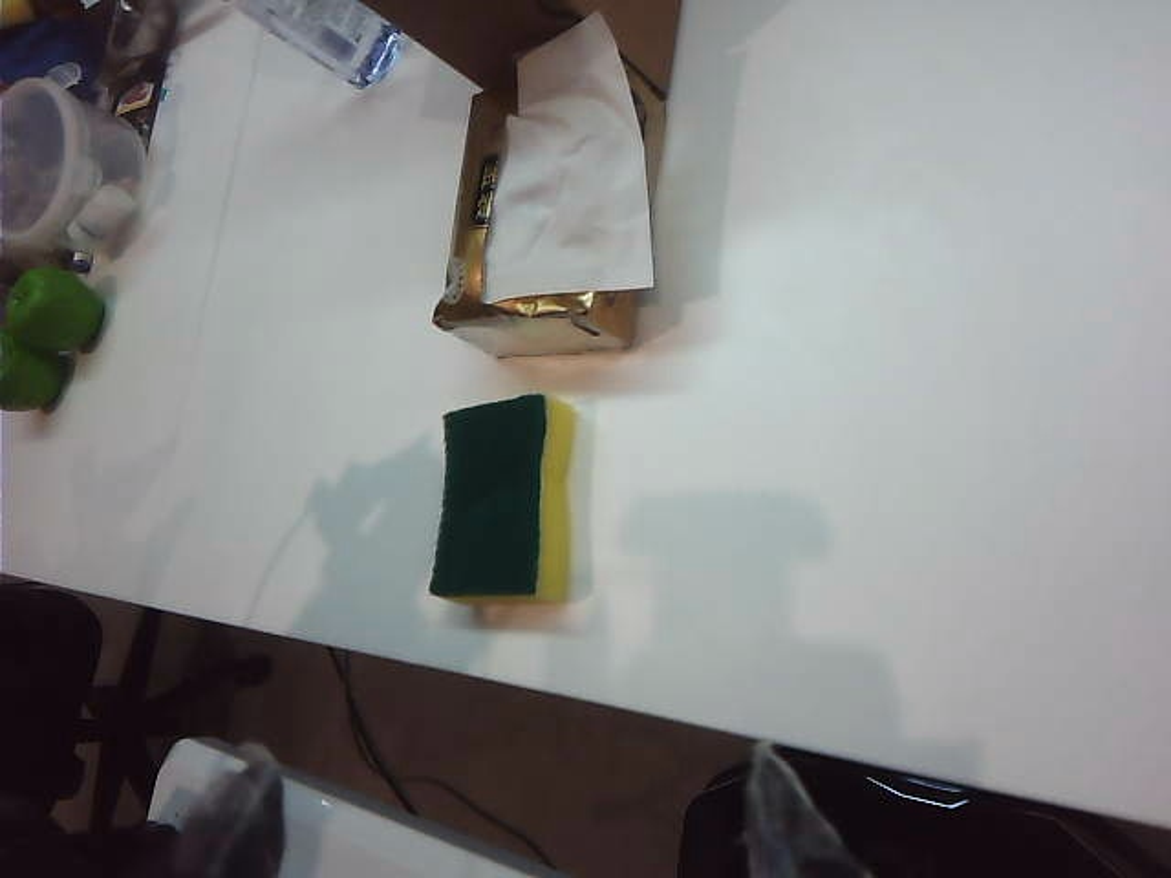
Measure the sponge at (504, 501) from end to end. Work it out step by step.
Physical size ≈ 10.1 cm
Edges: (500, 599), (510, 400)
Size in pixels = √((510 − 500)² + (599 − 400)²) = 199 px
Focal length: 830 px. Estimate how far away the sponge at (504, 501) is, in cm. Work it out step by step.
Depth = focal length × physical size ÷ size in pixels = 830 × 10.1 ÷ 199 = 42.1 cm
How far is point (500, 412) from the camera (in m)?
0.43
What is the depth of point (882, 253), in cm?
35.8
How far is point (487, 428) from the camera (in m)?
0.44
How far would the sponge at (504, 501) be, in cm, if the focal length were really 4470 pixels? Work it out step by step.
Depth = focal length × physical size ÷ size in pixels = 4470 × 10.1 ÷ 199 = 226.9 cm
